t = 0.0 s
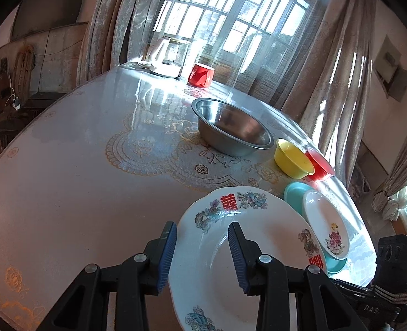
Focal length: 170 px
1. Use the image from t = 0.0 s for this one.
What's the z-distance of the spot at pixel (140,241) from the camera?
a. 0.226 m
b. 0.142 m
b
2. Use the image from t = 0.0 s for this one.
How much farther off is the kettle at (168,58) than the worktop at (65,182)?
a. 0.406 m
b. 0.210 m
a
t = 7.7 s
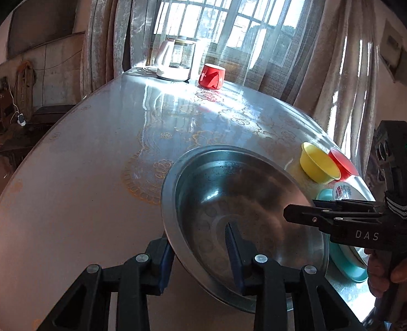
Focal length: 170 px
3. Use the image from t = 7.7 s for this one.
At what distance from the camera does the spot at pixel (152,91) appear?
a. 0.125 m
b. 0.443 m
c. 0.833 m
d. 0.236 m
b
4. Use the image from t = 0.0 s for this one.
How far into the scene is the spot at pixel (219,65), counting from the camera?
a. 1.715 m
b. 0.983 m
b
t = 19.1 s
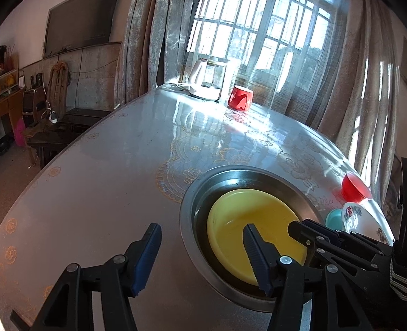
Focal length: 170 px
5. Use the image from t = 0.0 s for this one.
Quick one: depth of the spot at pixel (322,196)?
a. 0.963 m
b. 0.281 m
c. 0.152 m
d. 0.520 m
b
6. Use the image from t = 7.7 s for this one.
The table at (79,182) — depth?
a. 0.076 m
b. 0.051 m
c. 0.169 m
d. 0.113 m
c
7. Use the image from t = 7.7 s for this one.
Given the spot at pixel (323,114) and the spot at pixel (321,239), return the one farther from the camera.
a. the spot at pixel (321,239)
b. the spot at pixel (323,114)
b
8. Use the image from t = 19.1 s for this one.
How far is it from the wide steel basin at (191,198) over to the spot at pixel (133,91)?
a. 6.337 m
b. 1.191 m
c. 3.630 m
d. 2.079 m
b
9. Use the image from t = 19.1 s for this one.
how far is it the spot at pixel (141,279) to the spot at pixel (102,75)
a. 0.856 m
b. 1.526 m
b
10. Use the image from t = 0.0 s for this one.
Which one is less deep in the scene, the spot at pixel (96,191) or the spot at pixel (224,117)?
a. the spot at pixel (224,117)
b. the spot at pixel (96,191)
b
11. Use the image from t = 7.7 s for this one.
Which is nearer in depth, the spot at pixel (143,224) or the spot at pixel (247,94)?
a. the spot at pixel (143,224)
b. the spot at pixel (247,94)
a
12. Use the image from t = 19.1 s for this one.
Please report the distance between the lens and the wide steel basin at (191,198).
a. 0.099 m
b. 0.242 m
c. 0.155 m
c
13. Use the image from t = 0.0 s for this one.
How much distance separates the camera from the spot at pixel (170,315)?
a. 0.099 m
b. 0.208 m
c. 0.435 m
a
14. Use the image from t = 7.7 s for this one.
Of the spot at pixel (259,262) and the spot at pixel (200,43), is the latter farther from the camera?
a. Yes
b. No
a
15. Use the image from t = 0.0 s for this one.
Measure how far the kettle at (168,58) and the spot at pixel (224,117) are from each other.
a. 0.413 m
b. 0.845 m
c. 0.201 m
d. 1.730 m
a
